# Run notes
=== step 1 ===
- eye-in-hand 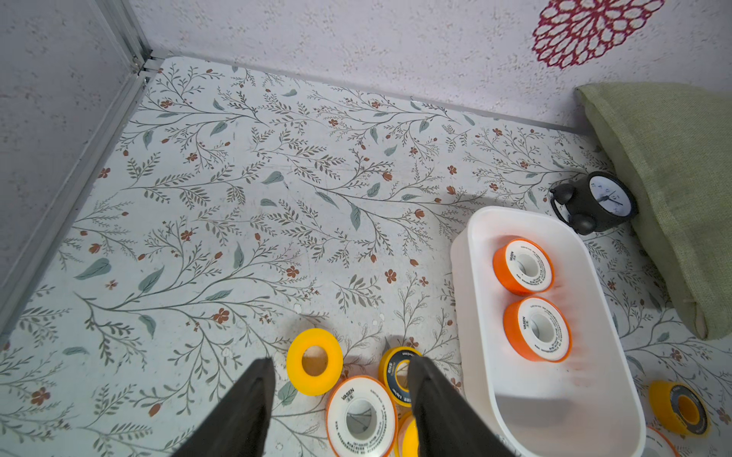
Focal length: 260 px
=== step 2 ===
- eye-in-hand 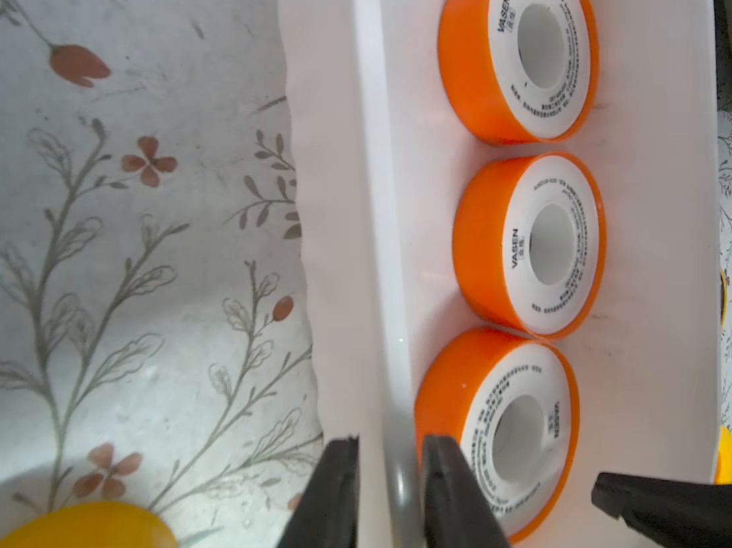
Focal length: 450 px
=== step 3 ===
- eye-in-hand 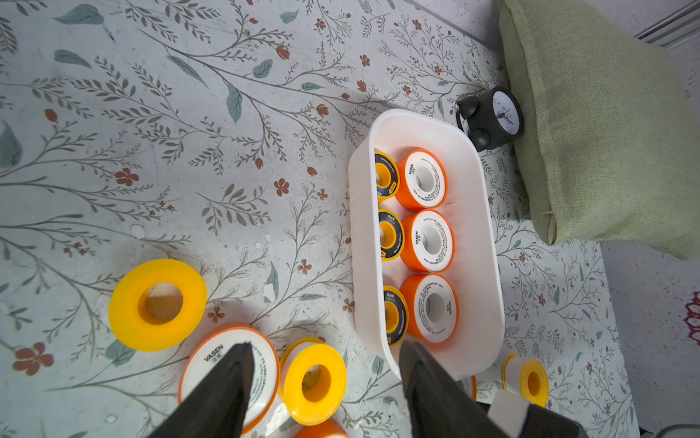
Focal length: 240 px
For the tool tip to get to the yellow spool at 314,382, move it 1.7cm to the left, 14.8cm down and 7.9cm forward.
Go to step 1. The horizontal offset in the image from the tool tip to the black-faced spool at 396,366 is 5.2cm to the right.
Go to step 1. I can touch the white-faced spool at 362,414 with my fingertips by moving 1.4cm to the right, 20.0cm down and 9.4cm forward.
